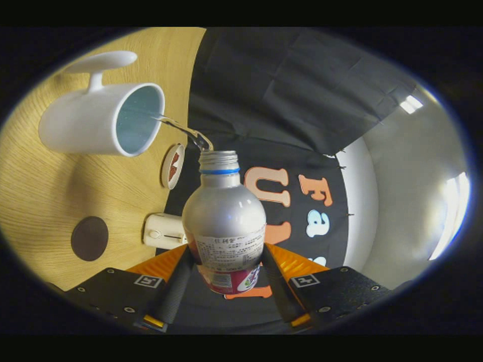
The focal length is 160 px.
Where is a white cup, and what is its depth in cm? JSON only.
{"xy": [99, 121], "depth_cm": 6.3}
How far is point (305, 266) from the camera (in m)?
0.09
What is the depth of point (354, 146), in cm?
160.3
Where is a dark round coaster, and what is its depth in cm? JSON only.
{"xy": [90, 234], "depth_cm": 17.6}
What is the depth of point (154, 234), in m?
0.45
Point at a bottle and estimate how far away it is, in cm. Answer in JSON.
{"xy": [224, 214], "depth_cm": 10.0}
